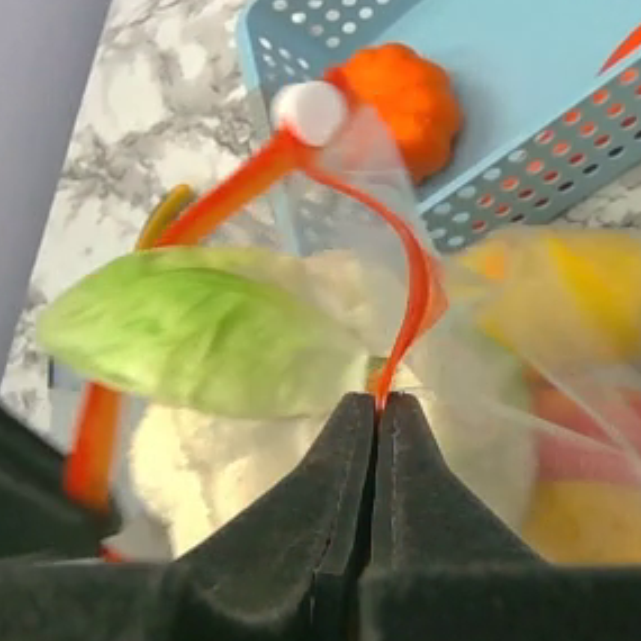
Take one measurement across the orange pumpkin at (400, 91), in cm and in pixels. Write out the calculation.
Real span ~ 7.3 cm
Edge pixels: (366, 50), (451, 152)
Span in pixels = sqrt((451 - 366)**2 + (152 - 50)**2) = 133 px
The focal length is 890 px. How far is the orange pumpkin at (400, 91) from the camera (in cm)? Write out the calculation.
Depth = focal length * real span / span in pixels = 890 * 7.3 / 133 = 48.8 cm
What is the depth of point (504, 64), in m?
0.508
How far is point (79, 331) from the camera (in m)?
0.207
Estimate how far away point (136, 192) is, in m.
0.724
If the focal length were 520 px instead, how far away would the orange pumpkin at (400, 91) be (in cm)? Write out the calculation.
Depth = focal length * real span / span in pixels = 520 * 7.3 / 133 = 28.5 cm
